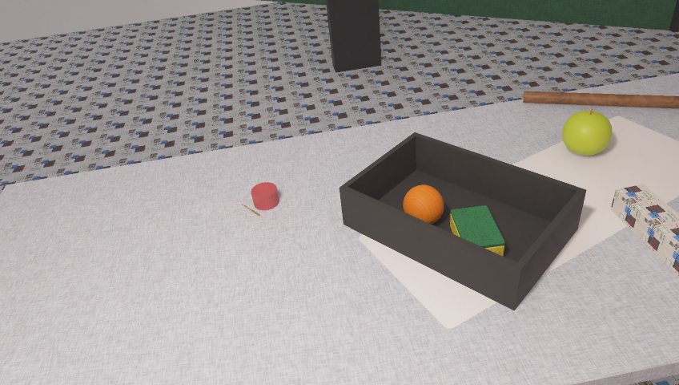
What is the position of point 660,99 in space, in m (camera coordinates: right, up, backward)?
(0.635, 0.183, -1.050)

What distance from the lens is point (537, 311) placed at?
692 mm

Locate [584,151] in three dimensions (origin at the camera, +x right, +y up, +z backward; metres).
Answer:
(0.430, 0.071, -0.934)

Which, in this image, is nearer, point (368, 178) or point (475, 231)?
point (475, 231)

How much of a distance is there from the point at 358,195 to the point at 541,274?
283mm

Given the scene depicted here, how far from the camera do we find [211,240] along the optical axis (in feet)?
2.852

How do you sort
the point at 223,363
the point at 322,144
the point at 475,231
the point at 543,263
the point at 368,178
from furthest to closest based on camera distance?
the point at 322,144, the point at 368,178, the point at 475,231, the point at 543,263, the point at 223,363

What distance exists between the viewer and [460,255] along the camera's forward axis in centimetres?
71.3

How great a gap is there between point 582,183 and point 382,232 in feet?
1.196

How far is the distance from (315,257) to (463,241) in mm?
231

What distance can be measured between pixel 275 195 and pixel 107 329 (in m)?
0.331

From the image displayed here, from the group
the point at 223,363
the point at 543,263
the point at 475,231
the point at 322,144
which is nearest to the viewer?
the point at 223,363

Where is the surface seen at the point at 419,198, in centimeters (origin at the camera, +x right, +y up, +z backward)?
(12.1, -0.9, -80.6)

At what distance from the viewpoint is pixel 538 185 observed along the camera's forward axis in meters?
0.805

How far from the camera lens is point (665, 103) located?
1049 mm

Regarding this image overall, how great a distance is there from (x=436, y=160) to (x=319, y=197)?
215 mm

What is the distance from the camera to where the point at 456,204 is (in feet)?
2.884

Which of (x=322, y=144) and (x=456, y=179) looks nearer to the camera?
(x=456, y=179)

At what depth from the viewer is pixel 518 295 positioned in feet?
2.245

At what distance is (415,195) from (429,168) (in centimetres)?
14.7

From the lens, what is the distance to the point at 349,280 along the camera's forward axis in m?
0.768

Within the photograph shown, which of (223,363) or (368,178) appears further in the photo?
(368,178)

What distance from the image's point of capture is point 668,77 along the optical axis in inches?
45.97
